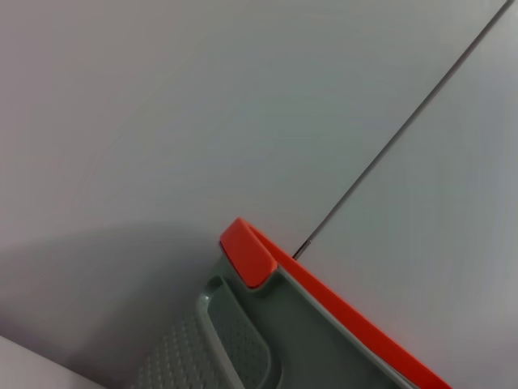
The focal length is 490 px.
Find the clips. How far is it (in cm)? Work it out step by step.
Position in the image: (247, 252)
Endpoints: (231, 264), (262, 242)
Span in pixels = sqrt((262 - 231)^2 + (264 - 242)^2) = 38 px
Real span: about 2.6 cm
Depth = focal length * real span / span in pixels = 490 * 2.6 / 38 = 33.5 cm
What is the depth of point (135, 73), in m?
0.40
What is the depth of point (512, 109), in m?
0.53
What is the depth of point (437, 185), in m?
0.52
